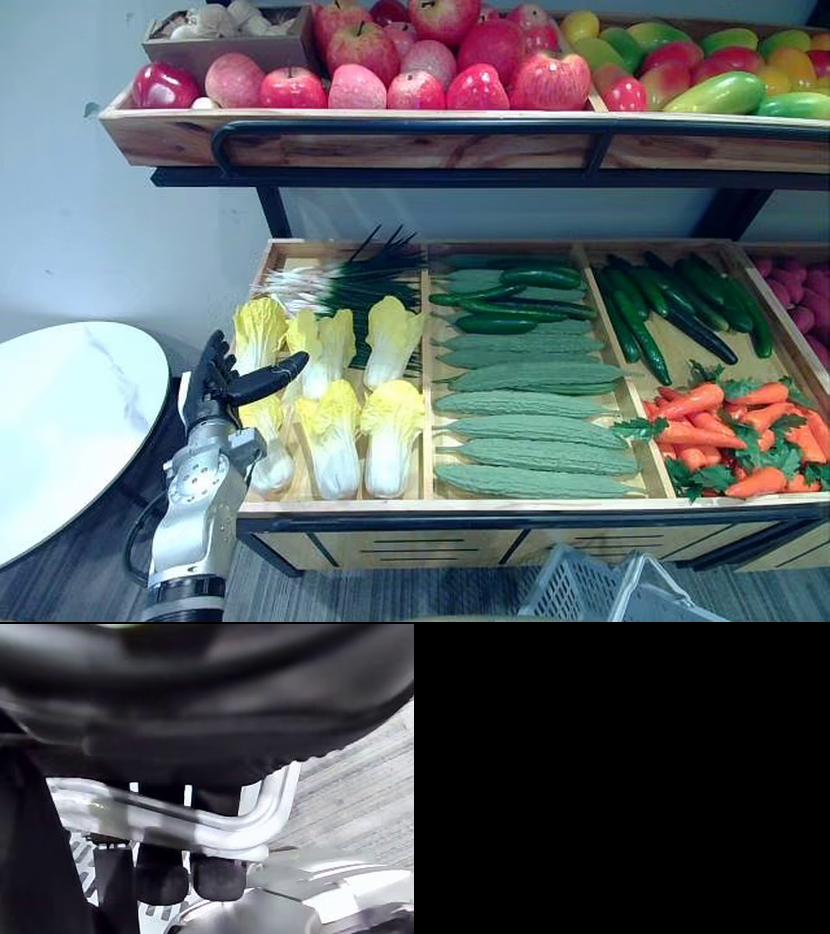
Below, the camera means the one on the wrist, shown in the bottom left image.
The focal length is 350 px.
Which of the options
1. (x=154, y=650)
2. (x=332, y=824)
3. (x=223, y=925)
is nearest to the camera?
(x=154, y=650)

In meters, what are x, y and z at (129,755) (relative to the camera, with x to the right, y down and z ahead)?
(-0.013, -0.004, 0.061)

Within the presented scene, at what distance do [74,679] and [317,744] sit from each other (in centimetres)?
4.1

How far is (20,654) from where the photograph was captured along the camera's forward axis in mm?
44

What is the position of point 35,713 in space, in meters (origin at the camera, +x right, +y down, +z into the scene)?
(-0.024, -0.009, 0.050)

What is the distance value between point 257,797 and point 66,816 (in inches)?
2.00

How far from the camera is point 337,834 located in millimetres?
680

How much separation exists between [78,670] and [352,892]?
0.585ft

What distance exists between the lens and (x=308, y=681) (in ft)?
0.176

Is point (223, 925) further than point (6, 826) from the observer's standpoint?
Yes

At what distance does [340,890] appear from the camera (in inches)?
7.17

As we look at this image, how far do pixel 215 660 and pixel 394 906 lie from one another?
0.172 metres

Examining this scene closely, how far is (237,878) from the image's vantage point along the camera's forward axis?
0.105 metres

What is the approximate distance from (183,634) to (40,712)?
0.87 inches

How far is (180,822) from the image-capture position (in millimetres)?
94

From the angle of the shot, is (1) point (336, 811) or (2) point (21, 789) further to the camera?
(1) point (336, 811)

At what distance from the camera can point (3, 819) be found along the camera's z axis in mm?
48

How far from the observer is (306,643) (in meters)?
0.049

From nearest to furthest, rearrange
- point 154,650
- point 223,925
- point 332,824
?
point 154,650
point 223,925
point 332,824

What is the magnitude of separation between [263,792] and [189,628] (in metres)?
0.059

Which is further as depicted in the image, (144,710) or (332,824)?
(332,824)

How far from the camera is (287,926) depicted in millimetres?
134

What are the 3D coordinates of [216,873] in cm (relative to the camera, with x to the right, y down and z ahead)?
(0.3, 2.8, 10.3)
